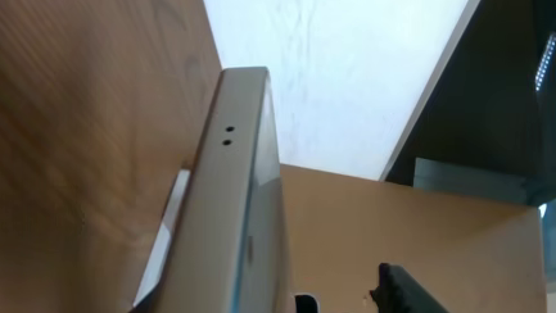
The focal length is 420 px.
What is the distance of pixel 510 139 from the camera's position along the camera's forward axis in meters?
0.820

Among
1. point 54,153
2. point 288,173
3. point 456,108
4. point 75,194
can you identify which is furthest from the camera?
point 288,173

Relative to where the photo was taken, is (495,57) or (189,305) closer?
(189,305)

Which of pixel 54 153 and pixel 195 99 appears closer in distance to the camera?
pixel 54 153

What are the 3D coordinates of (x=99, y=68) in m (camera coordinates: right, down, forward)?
(-0.167, -0.083, 0.398)

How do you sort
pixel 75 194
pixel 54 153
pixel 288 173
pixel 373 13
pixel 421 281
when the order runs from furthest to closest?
pixel 288 173 → pixel 421 281 → pixel 373 13 → pixel 75 194 → pixel 54 153

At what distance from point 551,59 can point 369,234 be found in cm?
56.1

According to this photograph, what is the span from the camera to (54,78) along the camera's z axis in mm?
340

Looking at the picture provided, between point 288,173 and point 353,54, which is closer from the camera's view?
point 353,54

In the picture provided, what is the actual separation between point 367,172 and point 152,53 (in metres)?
0.711

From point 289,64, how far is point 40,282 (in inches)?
19.21

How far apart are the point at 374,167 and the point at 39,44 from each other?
2.764 feet

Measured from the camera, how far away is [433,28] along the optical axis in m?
0.566

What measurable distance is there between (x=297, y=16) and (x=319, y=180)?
0.560m

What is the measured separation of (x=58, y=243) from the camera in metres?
0.395

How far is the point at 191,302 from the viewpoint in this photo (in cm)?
7.1

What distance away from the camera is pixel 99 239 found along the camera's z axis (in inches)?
18.42

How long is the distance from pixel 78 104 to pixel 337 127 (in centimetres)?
59.3

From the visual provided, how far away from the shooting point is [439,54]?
61.4 cm

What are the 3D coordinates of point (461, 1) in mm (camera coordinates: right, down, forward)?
(238, -200, 516)

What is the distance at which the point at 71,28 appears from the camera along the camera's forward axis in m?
0.345

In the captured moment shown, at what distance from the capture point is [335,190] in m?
1.072

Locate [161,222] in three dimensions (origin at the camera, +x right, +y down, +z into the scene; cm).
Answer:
(-17.3, 9.8, 63.9)
